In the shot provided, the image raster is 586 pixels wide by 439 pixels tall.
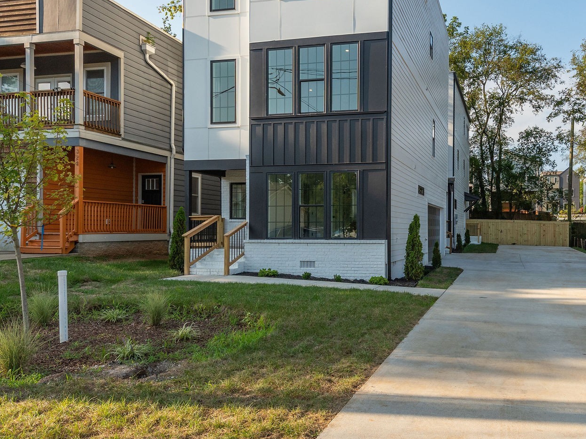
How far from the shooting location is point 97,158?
57.4ft

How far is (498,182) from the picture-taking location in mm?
43752

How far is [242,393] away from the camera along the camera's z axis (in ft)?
15.4

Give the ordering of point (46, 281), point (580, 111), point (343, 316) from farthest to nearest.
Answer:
point (580, 111), point (46, 281), point (343, 316)

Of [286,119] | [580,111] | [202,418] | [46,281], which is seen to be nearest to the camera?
[202,418]

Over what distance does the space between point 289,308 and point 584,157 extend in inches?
1338

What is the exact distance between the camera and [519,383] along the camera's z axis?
17.2 feet

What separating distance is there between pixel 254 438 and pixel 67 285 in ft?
25.9

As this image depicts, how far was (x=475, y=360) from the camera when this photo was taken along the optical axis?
6.02m

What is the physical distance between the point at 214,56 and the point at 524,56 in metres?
33.8

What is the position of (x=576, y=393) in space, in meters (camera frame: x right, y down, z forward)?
(2.51, 1.53, 4.98)

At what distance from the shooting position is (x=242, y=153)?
1375cm

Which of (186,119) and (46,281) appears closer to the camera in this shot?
(46,281)

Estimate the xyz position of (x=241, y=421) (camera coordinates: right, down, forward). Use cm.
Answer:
(-37, 144, 408)

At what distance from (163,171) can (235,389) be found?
15707 mm

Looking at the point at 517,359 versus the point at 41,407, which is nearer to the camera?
the point at 41,407

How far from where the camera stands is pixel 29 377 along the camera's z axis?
5063mm

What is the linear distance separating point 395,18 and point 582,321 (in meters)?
7.77

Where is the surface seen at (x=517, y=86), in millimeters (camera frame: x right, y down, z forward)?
(17179, -10188, 41449)

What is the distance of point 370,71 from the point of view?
1224cm

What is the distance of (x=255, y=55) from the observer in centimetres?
1307

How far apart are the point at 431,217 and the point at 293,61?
33.1 ft

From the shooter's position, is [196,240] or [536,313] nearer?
[536,313]
